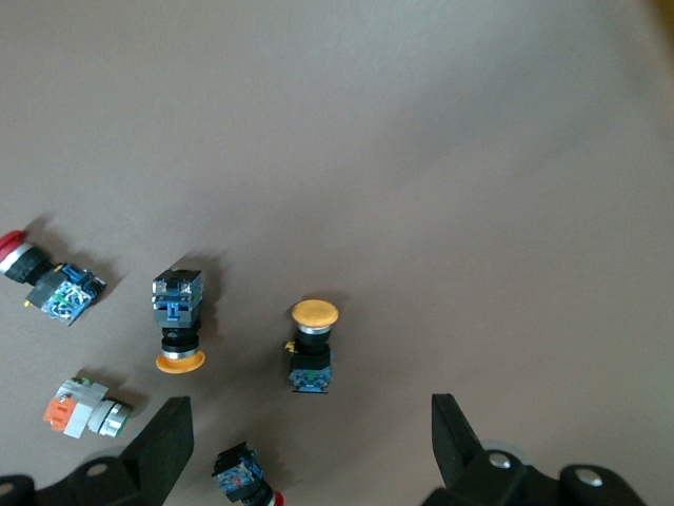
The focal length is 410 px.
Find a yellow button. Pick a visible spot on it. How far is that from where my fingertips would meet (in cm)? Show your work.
Where the fingertips would meet: pixel (312, 403), depth ≈ 16.4 cm
Yellow button: pixel (314, 313), depth ≈ 33.8 cm
Forward = object depth − fingertip depth = 33.8 − 16.4 = 17.4 cm
Right of the fingertips ≈ -1.0 cm
Down from the fingertips ≈ -1.1 cm
Straight-line distance = √(forward² + right² + down²) = √(17.4² + (-1.0)² + (-1.1)²) = 17.5 cm
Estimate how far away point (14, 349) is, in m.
0.36
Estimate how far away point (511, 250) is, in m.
0.36
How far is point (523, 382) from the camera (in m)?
0.40
